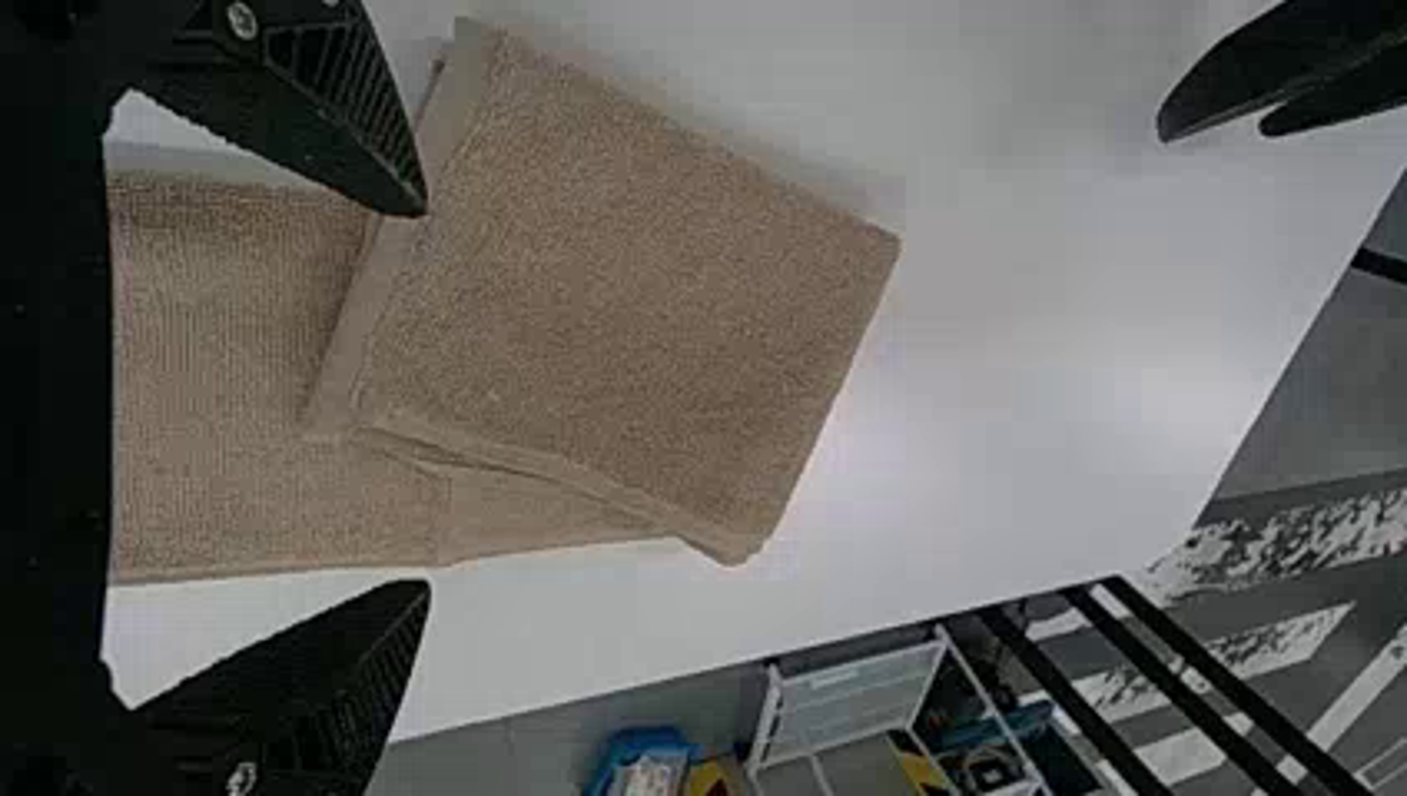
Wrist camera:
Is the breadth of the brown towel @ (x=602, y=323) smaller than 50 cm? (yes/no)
Yes.
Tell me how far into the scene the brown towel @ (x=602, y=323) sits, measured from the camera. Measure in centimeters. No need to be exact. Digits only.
29
